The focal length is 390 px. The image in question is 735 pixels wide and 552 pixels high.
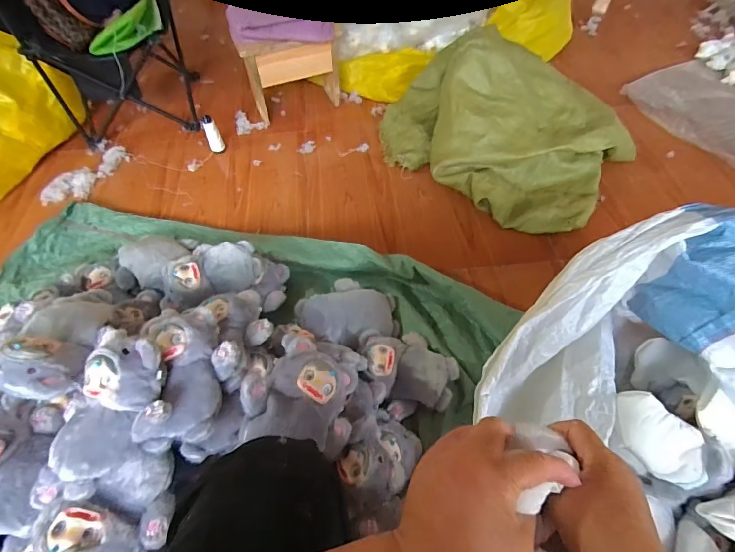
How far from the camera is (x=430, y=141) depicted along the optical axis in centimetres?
111.6

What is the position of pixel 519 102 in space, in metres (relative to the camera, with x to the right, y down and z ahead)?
(0.398, -0.453, 1.030)

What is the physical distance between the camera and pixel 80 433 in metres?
0.512

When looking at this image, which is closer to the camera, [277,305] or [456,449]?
[456,449]

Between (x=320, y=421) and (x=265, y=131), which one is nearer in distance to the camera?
(x=320, y=421)

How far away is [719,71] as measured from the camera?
1.321 meters

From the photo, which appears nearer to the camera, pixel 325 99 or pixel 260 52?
pixel 260 52

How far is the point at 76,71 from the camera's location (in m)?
1.117

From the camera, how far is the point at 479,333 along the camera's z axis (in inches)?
31.40

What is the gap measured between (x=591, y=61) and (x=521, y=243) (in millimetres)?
1024

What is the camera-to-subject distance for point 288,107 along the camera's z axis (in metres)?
1.302

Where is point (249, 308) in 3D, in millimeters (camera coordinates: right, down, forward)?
(-202, 55, 674)

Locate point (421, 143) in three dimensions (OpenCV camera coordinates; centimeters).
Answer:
(15.3, -37.2, 110.6)

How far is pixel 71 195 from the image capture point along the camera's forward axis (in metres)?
1.078

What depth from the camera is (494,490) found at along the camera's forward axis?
241 millimetres

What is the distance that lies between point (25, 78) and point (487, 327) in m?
1.348

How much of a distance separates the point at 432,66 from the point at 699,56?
0.969m

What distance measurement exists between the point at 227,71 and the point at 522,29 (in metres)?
1.062

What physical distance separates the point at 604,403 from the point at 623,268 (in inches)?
8.26

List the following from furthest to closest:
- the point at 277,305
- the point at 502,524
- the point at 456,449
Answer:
the point at 277,305 → the point at 456,449 → the point at 502,524

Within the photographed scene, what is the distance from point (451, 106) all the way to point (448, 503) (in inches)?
38.68

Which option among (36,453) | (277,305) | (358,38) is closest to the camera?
(36,453)

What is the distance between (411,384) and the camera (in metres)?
0.719
